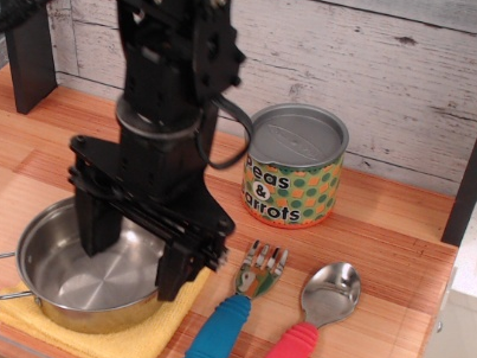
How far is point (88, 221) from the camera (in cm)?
39.5
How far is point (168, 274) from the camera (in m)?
0.375
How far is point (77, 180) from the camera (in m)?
0.384
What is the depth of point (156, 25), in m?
0.321
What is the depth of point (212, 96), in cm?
32.5
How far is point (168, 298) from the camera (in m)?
0.388
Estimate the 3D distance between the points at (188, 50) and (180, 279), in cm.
11.9
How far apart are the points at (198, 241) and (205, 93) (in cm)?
7.9
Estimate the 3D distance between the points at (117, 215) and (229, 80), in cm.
11.8
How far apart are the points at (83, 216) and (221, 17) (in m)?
0.145
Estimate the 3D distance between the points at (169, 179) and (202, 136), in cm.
2.8
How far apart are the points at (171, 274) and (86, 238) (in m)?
0.060
